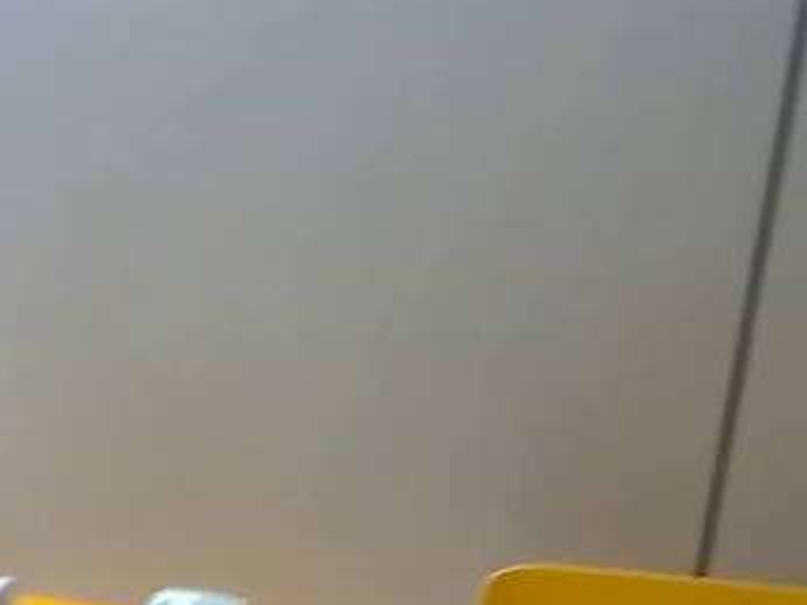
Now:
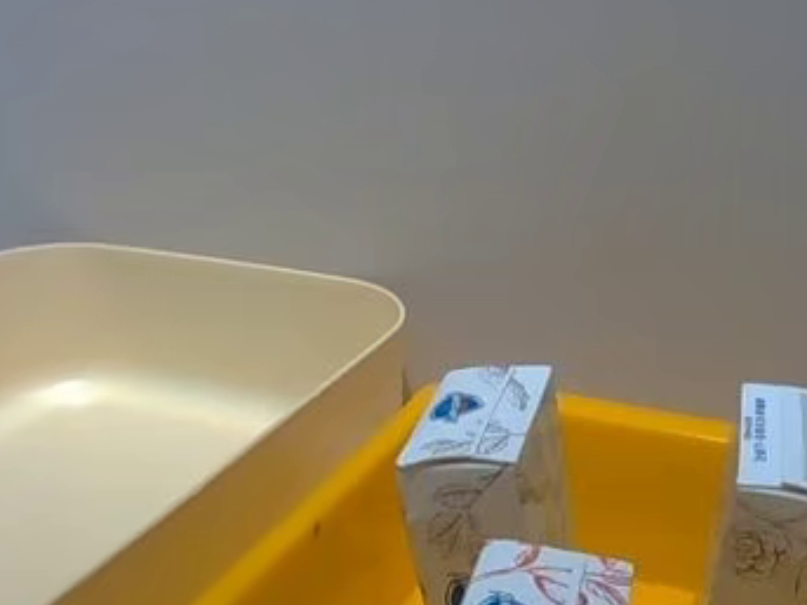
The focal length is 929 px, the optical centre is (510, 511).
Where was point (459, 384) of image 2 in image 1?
out of view
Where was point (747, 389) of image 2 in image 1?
[160, 594]
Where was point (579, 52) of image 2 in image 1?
[81, 338]
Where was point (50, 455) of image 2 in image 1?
out of view
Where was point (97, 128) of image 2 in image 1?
out of view
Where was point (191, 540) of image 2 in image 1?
out of view
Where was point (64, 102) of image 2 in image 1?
out of view
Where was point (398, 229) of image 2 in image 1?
out of view
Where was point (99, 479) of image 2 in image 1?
out of view
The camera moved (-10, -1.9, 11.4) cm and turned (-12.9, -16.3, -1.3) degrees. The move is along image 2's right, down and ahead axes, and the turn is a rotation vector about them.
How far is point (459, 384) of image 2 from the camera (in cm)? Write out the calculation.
Match in image 1: out of view, so can't triangulate
Depth ≈ 28.1 cm
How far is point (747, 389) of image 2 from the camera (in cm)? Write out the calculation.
Match in image 1: (160, 594)
Lens distortion: small
With the camera's turn undone = (160, 594) rotated by (12.9, 16.3, 1.3) degrees = (440, 379)
Parallax in x = 440 - 747 = -307 px
Pixels from centre = 440 - 510 = -70 px
Depth = (focal length · move right - pixels from centre · move ahead) / parallax = (929 · (-10) - (-70) · 11.4) / (-307) = (-9290 - (-798)) / (-307) = -8492 / (-307) = 27.7 cm
